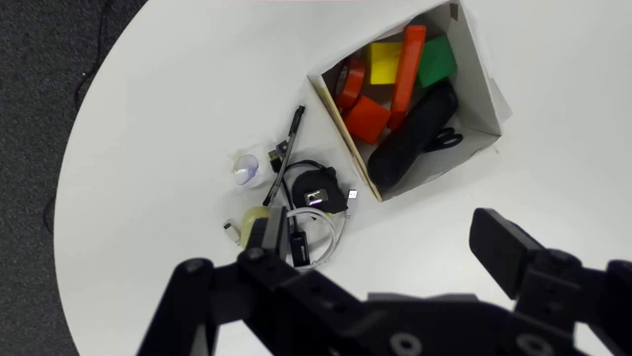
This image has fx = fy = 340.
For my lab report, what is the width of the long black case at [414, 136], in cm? 4.5 centimeters
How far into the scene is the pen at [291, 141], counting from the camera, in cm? 48.0 centimeters
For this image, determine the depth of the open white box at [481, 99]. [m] 0.425 meters
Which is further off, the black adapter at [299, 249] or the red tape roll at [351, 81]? the black adapter
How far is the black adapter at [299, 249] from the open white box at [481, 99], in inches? 12.9 inches
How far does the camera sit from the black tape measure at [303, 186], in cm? 47.9 centimeters
